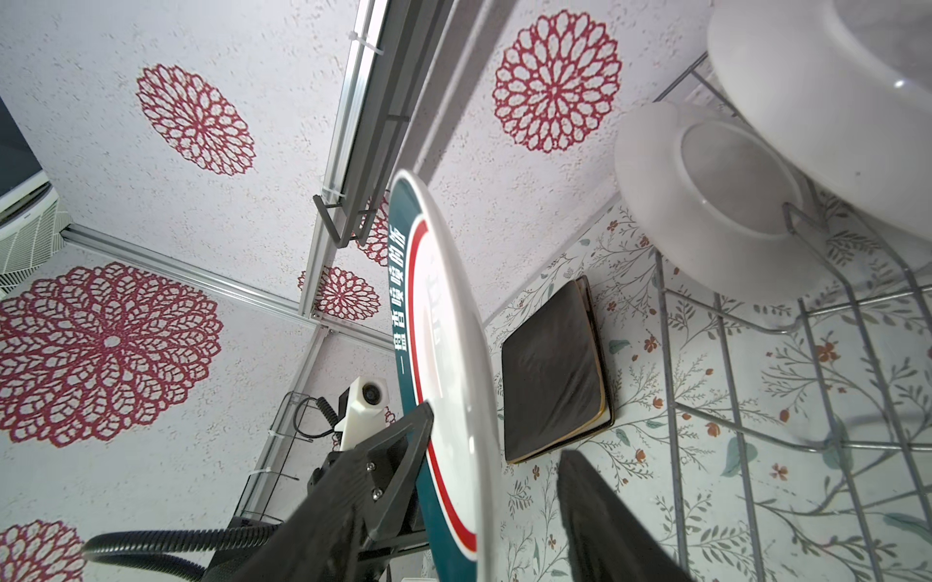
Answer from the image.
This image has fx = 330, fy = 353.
The dish rack @ <836, 437> has a depth from the camera of 200 mm.
In this image, the dish rack @ <836, 437> sits on the gripper's right.
